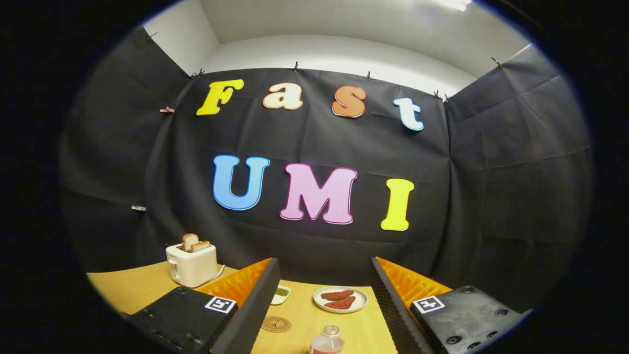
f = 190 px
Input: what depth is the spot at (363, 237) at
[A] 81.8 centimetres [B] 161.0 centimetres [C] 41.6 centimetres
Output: A
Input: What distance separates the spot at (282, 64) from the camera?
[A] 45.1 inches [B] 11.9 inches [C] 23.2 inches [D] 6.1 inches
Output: A
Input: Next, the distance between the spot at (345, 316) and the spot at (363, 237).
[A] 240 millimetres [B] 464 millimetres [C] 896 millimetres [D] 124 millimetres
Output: B
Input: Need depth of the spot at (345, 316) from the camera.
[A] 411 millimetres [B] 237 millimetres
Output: A
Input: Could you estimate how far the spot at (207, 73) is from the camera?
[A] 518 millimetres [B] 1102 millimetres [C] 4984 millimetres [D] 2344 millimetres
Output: B
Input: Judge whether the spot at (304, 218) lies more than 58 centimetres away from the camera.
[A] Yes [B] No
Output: A
